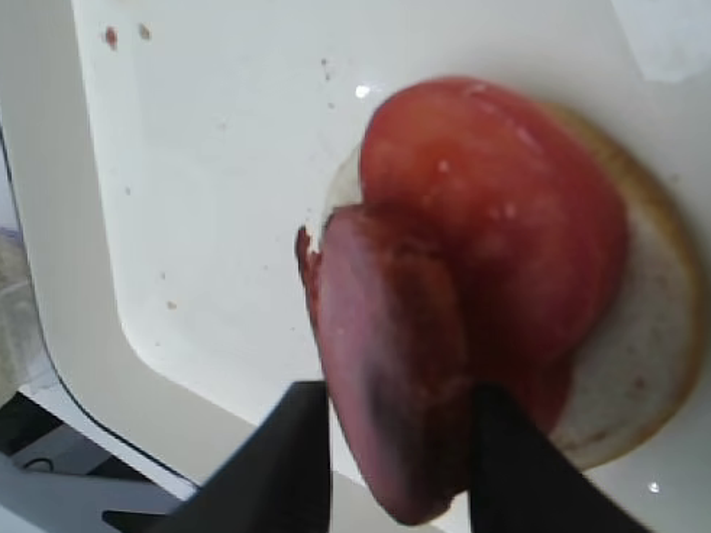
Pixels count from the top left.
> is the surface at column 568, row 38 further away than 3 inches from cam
Yes
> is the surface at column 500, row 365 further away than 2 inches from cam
Yes
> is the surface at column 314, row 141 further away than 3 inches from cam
Yes
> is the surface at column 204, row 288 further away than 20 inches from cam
No
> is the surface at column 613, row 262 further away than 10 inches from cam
No
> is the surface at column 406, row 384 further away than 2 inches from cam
Yes
